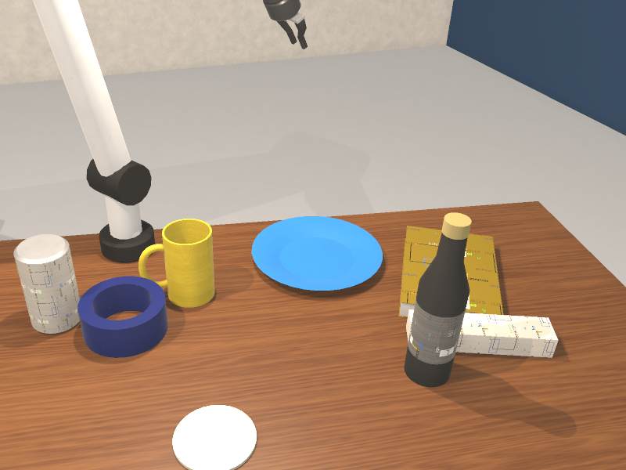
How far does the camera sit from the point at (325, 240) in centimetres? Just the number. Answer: 106
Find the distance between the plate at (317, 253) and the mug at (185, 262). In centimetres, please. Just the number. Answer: 25
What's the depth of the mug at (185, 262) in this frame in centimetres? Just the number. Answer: 86
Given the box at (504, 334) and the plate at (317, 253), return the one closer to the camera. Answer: box
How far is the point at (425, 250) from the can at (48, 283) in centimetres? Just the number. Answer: 56
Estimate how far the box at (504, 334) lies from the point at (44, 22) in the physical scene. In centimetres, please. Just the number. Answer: 70
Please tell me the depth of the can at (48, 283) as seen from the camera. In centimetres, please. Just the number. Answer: 79
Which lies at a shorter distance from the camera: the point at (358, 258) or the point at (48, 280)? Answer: point at (48, 280)
